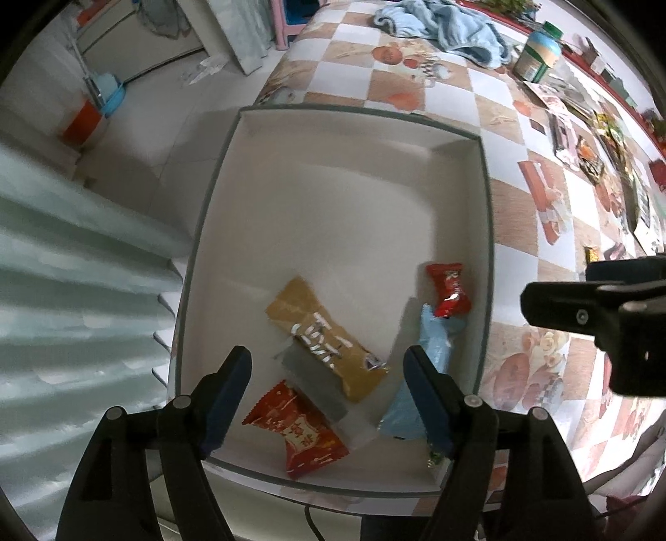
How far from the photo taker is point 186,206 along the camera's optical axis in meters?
0.88

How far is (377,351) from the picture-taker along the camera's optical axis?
0.603 ft

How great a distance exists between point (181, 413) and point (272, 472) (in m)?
0.14

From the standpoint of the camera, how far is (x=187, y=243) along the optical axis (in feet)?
2.62

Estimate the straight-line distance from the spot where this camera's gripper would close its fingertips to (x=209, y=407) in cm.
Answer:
7.2

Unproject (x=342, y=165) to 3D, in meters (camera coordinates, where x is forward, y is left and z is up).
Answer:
(0.206, -0.013, 0.102)

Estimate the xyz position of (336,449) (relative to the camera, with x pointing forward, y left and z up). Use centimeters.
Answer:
(16.4, -0.7, -12.5)

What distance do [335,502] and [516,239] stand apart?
0.30 metres

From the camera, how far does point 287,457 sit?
159mm

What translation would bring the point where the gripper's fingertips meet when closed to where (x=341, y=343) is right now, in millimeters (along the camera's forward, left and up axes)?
(40, -10, -6)

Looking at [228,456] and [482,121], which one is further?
[482,121]

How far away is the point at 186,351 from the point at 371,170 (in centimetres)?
21.1

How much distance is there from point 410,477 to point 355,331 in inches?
5.36

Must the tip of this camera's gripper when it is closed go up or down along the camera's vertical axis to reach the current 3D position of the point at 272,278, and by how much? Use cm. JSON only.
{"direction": "up", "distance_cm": 3.9}

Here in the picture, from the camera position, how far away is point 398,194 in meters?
0.20

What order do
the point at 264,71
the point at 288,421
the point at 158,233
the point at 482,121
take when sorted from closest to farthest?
the point at 288,421, the point at 482,121, the point at 158,233, the point at 264,71

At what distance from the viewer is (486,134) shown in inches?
8.10

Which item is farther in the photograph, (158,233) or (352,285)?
(158,233)

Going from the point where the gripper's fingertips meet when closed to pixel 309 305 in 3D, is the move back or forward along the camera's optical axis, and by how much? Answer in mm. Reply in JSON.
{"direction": "forward", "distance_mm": 50}

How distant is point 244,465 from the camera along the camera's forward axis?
156 mm

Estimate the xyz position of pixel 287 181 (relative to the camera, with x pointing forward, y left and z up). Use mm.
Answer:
(207, 35, 88)

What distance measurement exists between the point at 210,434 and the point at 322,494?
182mm

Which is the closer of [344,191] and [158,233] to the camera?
[344,191]

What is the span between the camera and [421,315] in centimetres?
17.9

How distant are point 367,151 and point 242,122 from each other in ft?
0.39

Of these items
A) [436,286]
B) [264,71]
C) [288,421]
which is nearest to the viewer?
[288,421]

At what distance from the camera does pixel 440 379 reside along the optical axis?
83 millimetres
